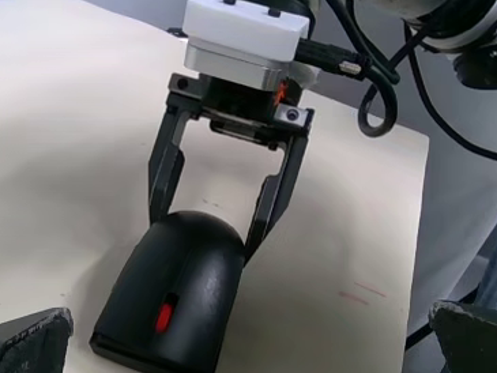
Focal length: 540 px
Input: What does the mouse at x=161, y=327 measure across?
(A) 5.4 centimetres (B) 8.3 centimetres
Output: (A) 5.4 centimetres
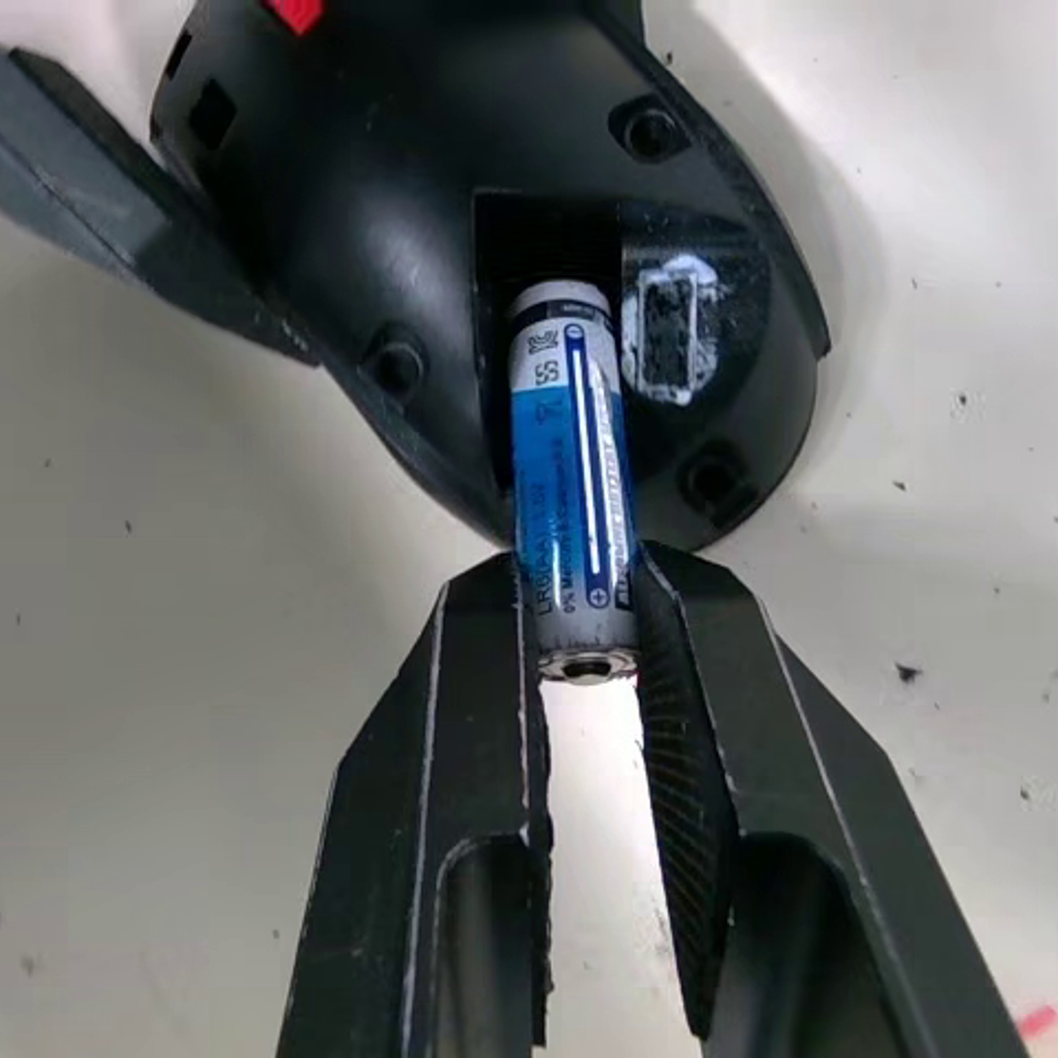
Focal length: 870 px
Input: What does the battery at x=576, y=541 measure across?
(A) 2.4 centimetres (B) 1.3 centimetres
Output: (B) 1.3 centimetres
